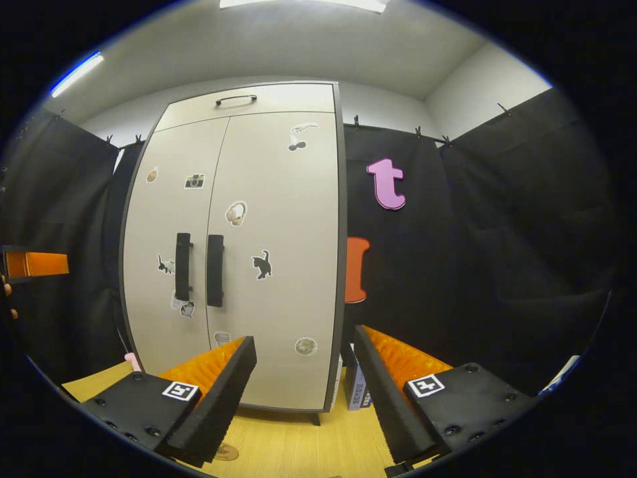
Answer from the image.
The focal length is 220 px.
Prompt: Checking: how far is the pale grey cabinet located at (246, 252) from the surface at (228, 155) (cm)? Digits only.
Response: 26.0

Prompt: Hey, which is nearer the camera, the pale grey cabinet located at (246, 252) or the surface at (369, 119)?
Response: pale grey cabinet located at (246, 252)

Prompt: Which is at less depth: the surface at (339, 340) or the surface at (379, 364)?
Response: surface at (379, 364)

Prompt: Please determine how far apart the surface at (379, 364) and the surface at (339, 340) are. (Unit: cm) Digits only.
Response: 34.1

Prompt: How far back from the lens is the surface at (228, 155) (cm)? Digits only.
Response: 41.9

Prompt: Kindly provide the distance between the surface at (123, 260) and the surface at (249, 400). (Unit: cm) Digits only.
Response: 49.7

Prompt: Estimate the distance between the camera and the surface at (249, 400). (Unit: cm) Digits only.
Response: 34.7

